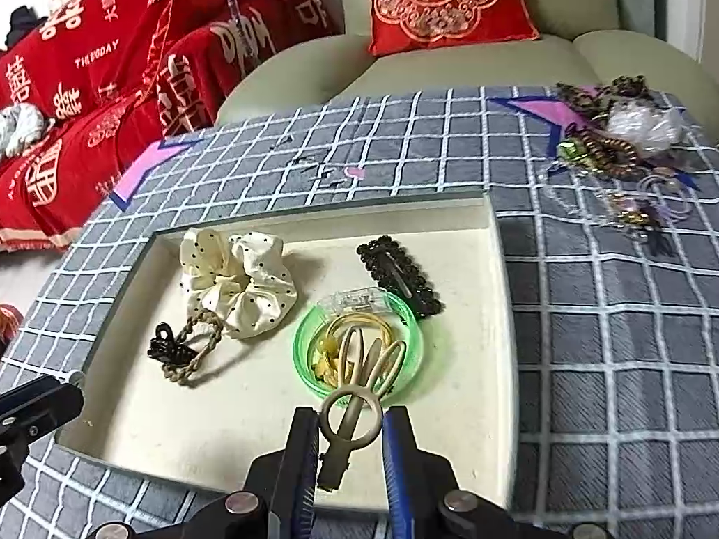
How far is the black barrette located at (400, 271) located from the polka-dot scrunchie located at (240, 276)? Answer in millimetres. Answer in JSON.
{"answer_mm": 115}

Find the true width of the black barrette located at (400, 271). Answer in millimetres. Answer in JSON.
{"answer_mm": 30}

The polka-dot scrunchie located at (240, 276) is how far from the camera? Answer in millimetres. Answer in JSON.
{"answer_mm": 305}

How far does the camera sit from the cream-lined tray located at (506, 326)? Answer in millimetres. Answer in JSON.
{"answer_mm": 217}

